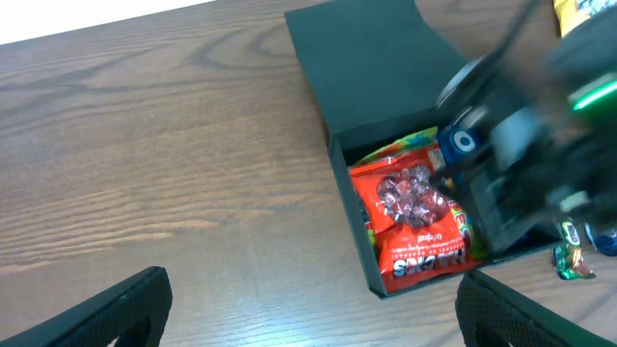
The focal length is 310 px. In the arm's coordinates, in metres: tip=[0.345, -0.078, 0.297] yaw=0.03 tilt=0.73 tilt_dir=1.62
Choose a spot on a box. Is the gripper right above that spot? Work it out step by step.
Box: pixel (380, 64)
Going straight down, the gripper lands at: (312, 266)
Error right in the picture ≈ 0.090 m
Error up in the picture ≈ 0.261 m
Picture right, in the arm's axes = (cos(yaw), sin(yaw)) = (cos(0.03), sin(0.03)) = (1.000, 0.030)
Picture up, in the arm's axes = (-sin(yaw), cos(yaw)) = (-0.030, 1.000)
Move = error right · picture right + error up · picture up = 0.090 · (1.000, 0.030) + 0.261 · (-0.030, 1.000) = (0.082, 0.264) m
New position = tip + move = (0.345, -0.078) + (0.082, 0.264) = (0.427, 0.186) m
Distance to move = √(0.082² + 0.264²) = 0.276 m
Lined up (within 0.02 m)? 0.276 ≥ 0.02, so no
